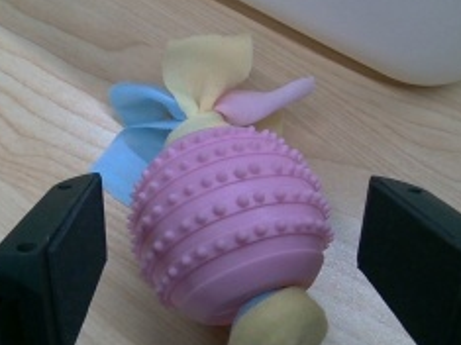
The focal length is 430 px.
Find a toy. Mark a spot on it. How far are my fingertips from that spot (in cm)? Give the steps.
Where the fingertips would meet: at (231, 214), depth ≈ 11.2 cm
Toy: at (230, 226), depth ≈ 9.9 cm
Ahead = object depth − fingertip depth = 9.9 − 11.2 = -1.3 cm
Right of the fingertips ≈ -0.1 cm
Down from the fingertips ≈ 0.2 cm
Distance = √(ahead² + right² + down²) = √((-1.3)² + (-0.1)² + 0.2²) = 1.3 cm
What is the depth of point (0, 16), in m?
0.193
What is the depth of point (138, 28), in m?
0.193
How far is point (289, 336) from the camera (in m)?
0.100
